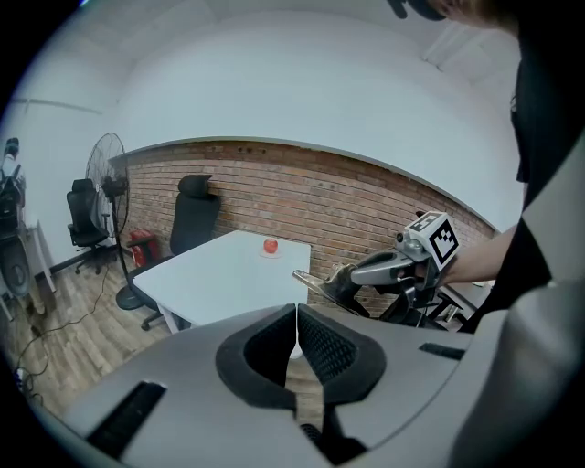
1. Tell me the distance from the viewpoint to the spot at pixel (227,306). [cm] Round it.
35 cm
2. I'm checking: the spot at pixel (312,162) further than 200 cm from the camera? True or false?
False
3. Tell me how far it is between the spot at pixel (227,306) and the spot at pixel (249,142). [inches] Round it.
42 in
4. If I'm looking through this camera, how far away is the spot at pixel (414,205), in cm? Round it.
89 cm
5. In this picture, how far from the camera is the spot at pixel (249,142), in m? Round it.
0.89 m
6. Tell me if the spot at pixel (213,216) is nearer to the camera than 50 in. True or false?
True
